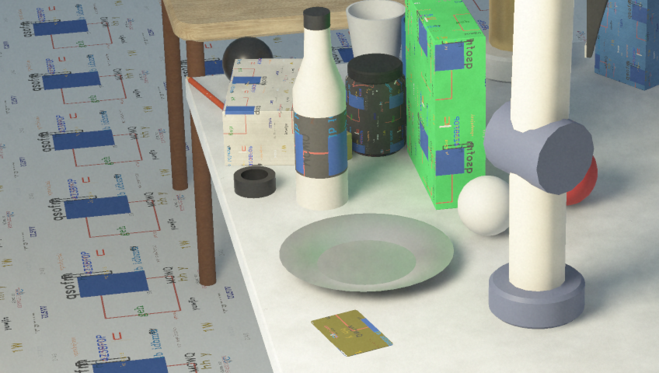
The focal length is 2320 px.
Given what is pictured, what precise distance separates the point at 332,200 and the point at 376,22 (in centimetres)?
39.3

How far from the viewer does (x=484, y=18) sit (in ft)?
16.103

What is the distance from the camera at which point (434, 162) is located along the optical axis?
2625mm

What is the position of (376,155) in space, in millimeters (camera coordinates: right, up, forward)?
(56, 37, 2781)

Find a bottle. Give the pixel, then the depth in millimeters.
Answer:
[319, 120], 2606 millimeters

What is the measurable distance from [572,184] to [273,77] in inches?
23.77

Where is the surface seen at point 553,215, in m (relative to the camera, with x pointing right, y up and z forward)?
(0.227, -0.030, 2.352)

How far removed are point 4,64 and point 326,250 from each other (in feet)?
7.589

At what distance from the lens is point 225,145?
9.058 ft

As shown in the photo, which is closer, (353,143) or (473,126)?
(473,126)

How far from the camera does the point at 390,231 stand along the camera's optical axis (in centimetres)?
257.6

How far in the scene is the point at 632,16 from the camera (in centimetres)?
292.2

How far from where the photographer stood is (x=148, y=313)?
3745 millimetres

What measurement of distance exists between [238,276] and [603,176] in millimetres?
1243

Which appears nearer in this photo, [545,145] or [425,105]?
[545,145]

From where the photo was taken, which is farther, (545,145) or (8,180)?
(8,180)

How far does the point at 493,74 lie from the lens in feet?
9.781

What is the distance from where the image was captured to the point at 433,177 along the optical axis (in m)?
2.643
